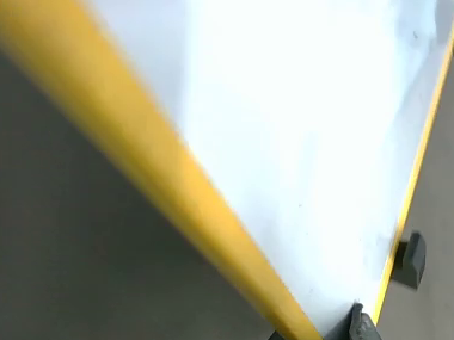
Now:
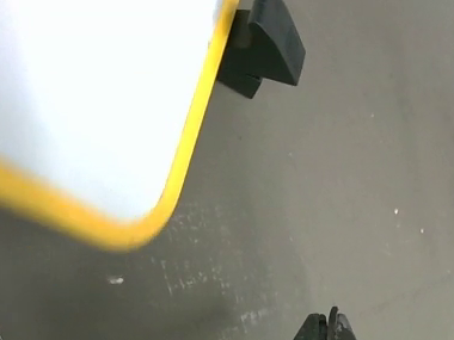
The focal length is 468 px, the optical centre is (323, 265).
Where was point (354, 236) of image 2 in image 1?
out of view
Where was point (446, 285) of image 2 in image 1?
out of view
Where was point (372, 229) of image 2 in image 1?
out of view
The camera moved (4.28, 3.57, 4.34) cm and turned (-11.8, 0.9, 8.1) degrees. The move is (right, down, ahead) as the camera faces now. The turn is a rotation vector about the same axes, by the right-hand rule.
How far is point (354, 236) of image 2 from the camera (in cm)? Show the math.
Match in image 1: out of view, so can't triangulate
Estimated depth ≈ 20.4 cm
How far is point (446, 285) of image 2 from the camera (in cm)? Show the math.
Match in image 1: out of view, so can't triangulate
Estimated depth ≈ 24.7 cm
